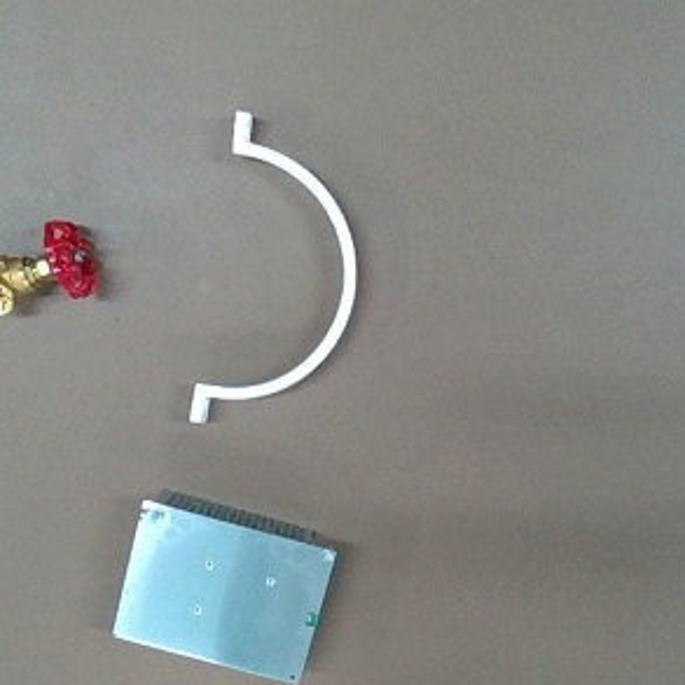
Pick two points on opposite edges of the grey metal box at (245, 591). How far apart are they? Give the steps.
Real size: about 13.1 cm
Endpoints: (129, 561), (322, 611)
Size in the image = sqrt((322 - 129)^2 + (611 - 561)^2) = 199 px
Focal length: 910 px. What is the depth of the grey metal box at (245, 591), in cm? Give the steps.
Distance from the camera = focal length * real size / size in the image = 910 * 13.1 / 199 = 59.9 cm
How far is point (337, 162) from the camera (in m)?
0.581
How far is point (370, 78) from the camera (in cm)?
57.1
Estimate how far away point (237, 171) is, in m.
0.586
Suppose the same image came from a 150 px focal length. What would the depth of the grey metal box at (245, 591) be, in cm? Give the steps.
Distance from the camera = focal length * real size / size in the image = 150 * 13.1 / 199 = 9.9 cm
